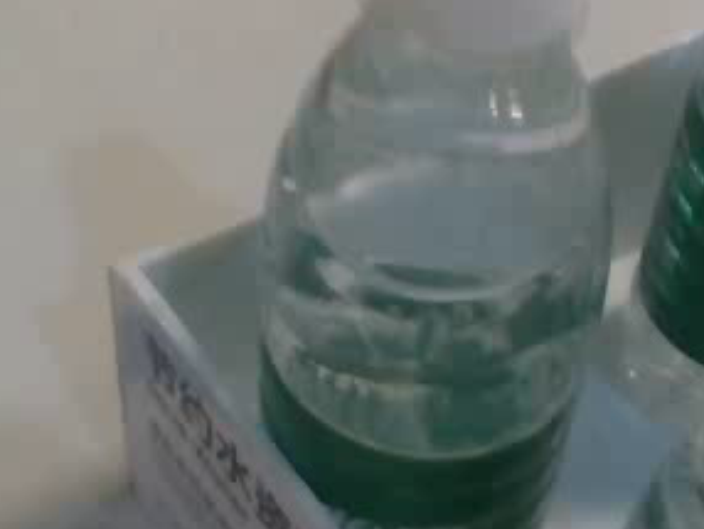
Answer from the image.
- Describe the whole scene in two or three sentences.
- A clear bottle with a green band around it stands in an open, pale box that has dark writing on its outer side. Part of another green and clear object shows at the right edge. The background is a plain beige surface, and the image is blurry.
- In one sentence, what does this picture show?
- It shows a blurry close-up of a clear plastic bottle with a green label standing in an open box.
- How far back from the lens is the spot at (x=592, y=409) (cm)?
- About 38.7 centimetres
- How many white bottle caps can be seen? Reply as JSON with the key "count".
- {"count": 1}
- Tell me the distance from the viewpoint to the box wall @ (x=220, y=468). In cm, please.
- About 29.4 centimetres
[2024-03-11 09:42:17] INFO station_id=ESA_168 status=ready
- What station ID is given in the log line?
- The station ID is ESA_168.
